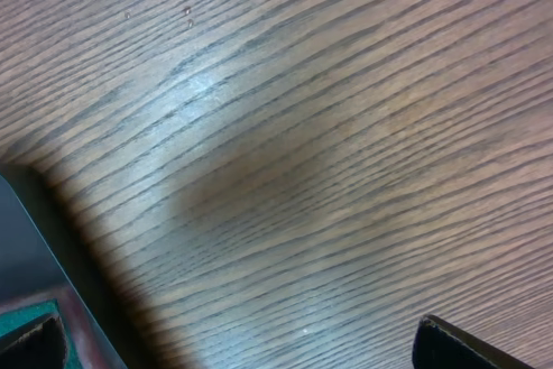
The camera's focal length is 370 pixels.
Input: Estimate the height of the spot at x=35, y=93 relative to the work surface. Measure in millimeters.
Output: 0 millimetres
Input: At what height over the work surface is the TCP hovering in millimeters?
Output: 127 millimetres
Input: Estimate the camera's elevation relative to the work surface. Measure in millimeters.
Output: 212 millimetres
